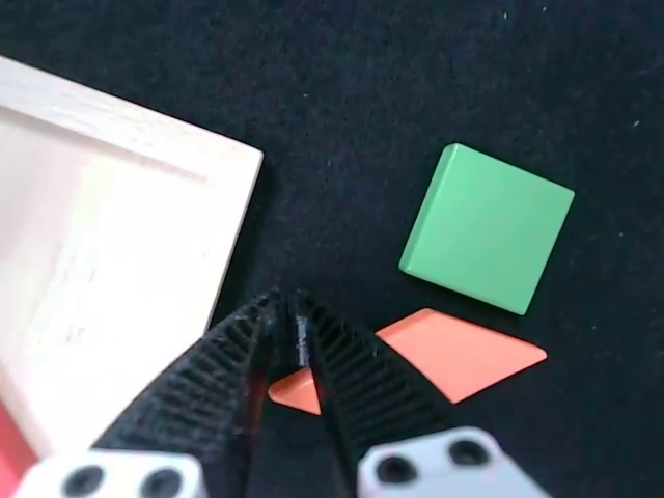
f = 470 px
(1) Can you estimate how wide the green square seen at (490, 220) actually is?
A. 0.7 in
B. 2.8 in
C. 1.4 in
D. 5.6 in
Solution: C.
